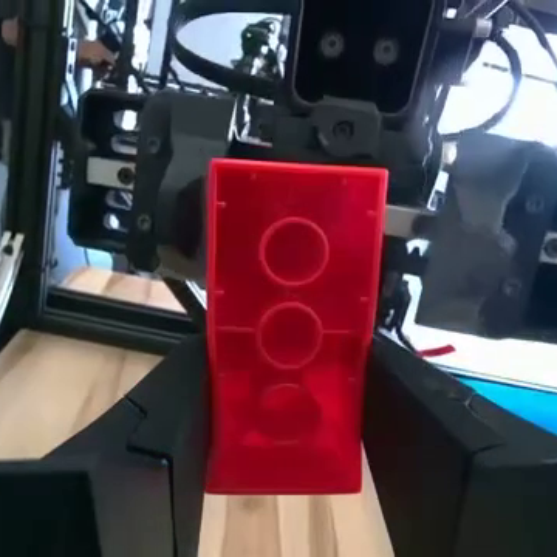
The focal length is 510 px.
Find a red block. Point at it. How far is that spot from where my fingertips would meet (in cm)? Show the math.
Where the fingertips would meet: at (295, 361), depth ~ 10.9 cm
Red block: at (296, 214), depth ~ 8.9 cm
Ahead = object depth - fingertip depth = 8.9 - 10.9 = -2.0 cm
Right of the fingertips ~ -0.2 cm
Down from the fingertips ~ -2.9 cm
Distance = sqrt(ahead**2 + right**2 + down**2) = sqrt((-2.0)**2 + (-0.2)**2 + (-2.9)**2) = 3.5 cm
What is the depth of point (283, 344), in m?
0.093
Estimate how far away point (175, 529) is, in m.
0.065
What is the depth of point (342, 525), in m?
0.390
